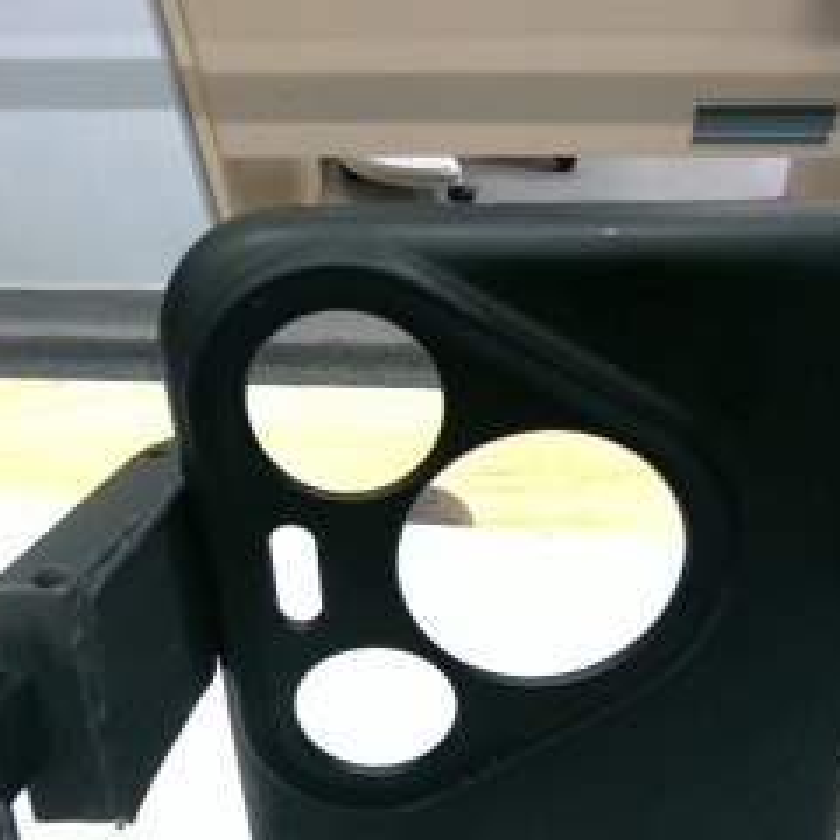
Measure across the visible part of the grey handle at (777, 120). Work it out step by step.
Real size ≈ 21.3 cm
Opposite edges: (694, 120), (834, 120)
Size in pixels = 834 − 694 = 140 px
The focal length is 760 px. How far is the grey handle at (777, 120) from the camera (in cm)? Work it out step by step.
Distance = focal length × real size ÷ size in pixels = 760 × 21.3 ÷ 140 = 115.6 cm
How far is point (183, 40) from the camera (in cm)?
115.1
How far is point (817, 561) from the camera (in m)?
0.083
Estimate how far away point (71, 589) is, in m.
0.064
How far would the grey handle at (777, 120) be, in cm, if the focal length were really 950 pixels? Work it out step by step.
Distance = focal length × real size ÷ size in pixels = 950 × 21.3 ÷ 140 = 144.5 cm
